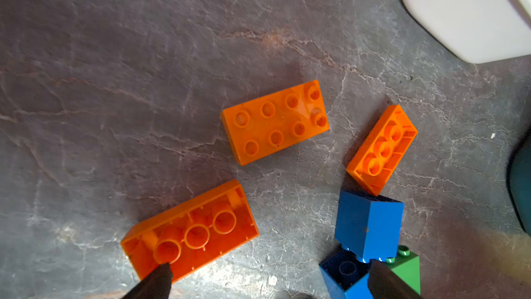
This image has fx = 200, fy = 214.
1. For alignment with the orange brick at (x=271, y=122), how should the TCP move across and up or down in its own frame, in millimeters? No need to be exact.
right: 2 mm, up: 52 mm
2. Depth estimate for the orange brick at (x=271, y=122), please. Use millimeters. No need to be exact.
121 mm
3. What's the remaining forward stroke to the blue lego at (x=368, y=223), in millimeters? No need to be exact.
43 mm
4. Looking at the image, how far left or right of the fingertips is the blue lego at (x=368, y=223), in millimeters? No need to be exact.
right: 69 mm
